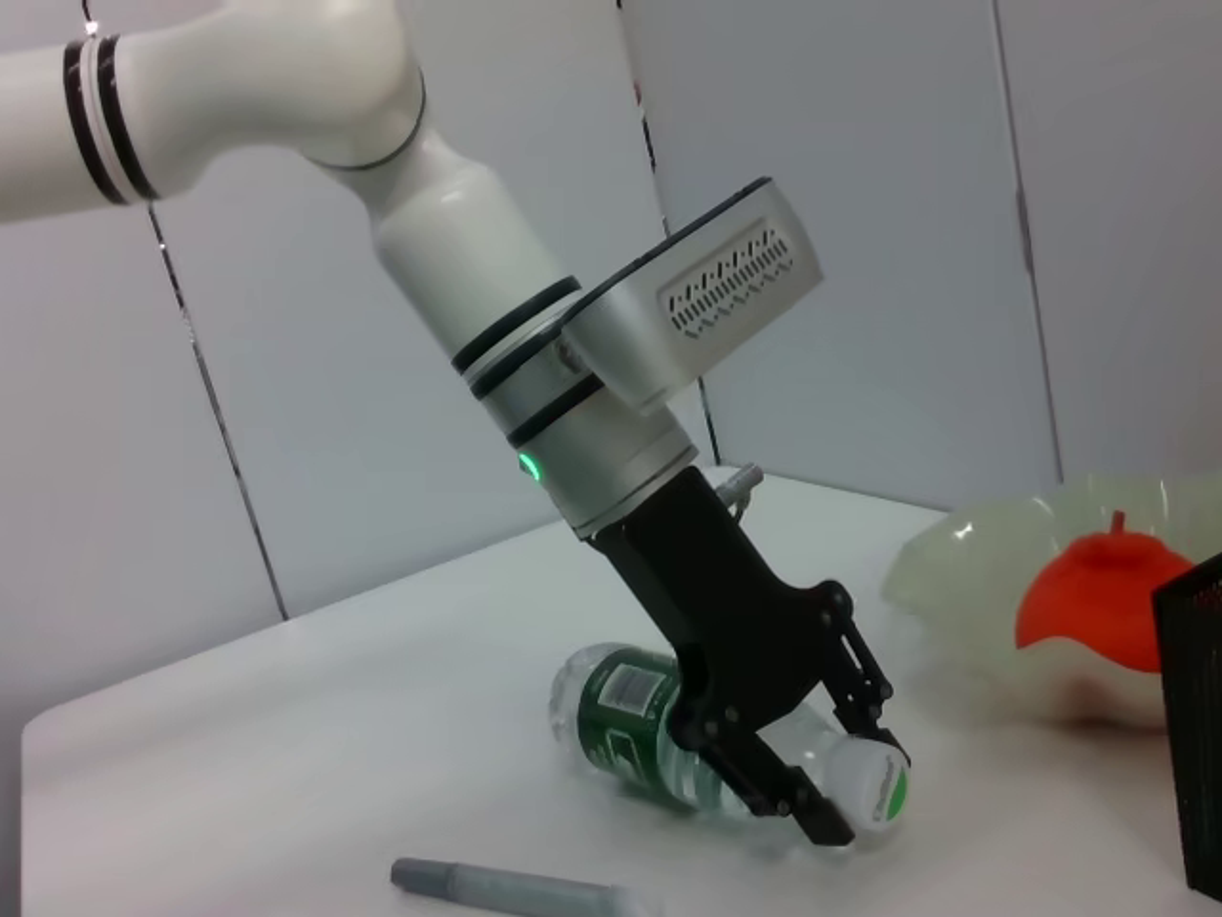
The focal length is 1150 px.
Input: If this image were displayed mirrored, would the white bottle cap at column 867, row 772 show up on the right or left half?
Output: Left.
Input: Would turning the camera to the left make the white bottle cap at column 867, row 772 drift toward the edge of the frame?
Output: Yes.
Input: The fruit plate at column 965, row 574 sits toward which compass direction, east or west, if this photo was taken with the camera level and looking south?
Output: West.
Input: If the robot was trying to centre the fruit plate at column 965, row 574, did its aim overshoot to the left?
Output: Yes.
